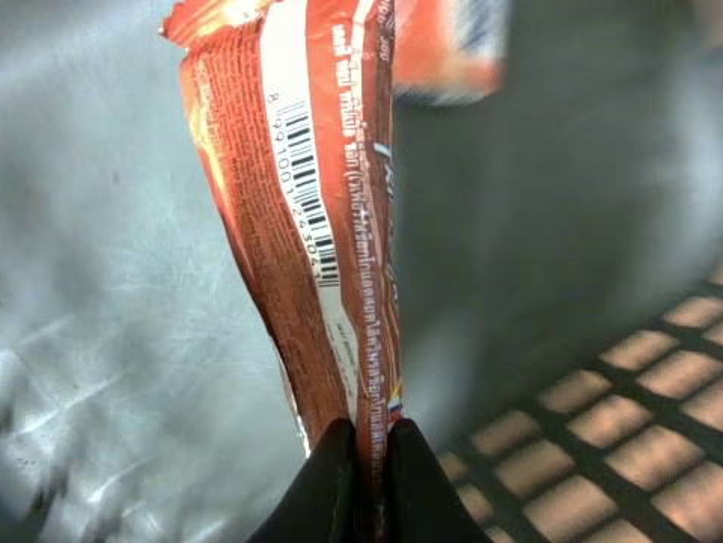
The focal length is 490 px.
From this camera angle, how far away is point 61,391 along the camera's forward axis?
0.632 ft

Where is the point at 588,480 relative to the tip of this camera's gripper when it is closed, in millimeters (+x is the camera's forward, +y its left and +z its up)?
(79, -82, -41)

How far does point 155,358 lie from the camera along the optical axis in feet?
0.646

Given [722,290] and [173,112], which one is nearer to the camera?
[173,112]

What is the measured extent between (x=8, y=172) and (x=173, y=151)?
0.191ft

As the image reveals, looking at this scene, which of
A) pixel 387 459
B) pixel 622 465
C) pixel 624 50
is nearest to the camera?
pixel 387 459

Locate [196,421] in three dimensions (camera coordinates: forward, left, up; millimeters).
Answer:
(205, 69, -63)

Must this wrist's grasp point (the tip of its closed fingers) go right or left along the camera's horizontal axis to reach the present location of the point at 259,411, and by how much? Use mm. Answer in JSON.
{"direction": "left", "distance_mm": 43}

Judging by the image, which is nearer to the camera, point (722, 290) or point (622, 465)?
point (622, 465)

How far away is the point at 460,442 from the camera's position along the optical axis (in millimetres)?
214

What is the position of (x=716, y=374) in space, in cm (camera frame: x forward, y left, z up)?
(18.3, -13.5, -3.9)

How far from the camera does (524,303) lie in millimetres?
219

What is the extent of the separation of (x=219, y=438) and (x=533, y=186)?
0.171m

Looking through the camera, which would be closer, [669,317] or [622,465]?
[622,465]

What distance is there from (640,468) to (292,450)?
0.136 metres

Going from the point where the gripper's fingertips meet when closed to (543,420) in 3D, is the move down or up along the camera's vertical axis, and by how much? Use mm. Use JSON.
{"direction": "down", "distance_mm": 28}

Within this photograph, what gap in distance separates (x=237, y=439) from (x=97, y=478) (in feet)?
0.191

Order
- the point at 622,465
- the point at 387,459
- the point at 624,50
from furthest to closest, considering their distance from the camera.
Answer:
1. the point at 624,50
2. the point at 622,465
3. the point at 387,459

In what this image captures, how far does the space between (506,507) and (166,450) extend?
0.454 ft

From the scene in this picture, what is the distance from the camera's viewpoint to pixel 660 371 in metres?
0.196

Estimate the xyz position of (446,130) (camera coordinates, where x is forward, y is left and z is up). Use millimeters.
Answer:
(195, -34, 56)

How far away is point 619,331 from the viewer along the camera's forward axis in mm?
222

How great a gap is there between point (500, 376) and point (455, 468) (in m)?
0.047

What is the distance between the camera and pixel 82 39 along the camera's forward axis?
16.9 cm

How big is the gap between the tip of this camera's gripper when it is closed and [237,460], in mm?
136

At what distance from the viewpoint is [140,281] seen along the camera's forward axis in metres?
0.190

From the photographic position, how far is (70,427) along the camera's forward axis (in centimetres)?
19.6
